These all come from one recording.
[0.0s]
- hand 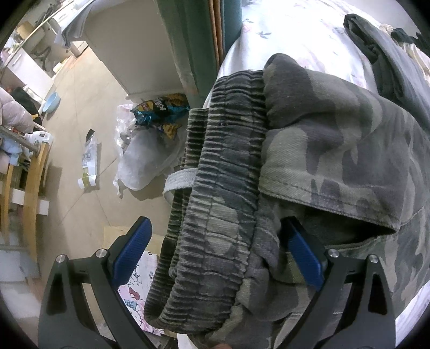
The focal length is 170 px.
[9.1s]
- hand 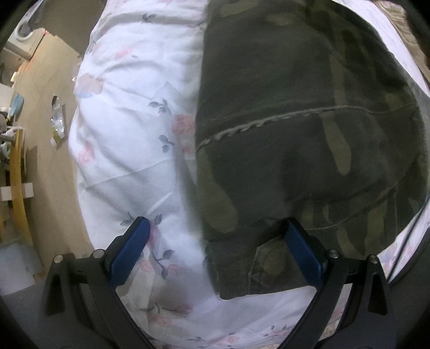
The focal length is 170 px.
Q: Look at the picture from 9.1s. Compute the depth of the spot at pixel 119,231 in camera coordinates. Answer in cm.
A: It's 10.8 cm away.
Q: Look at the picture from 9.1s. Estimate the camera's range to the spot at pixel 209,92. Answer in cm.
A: 8.9 cm, roughly.
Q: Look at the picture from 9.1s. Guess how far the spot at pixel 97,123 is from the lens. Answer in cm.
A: About 10.2 cm.
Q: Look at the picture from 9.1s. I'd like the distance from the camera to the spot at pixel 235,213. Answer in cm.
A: Roughly 9.4 cm.
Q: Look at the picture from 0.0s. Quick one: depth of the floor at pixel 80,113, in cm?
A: Somewhere near 77.5 cm.
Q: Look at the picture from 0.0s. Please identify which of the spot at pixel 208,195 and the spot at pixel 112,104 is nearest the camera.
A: The spot at pixel 208,195, I think.
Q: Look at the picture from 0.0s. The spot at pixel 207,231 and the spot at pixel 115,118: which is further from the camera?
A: The spot at pixel 115,118 is deeper.
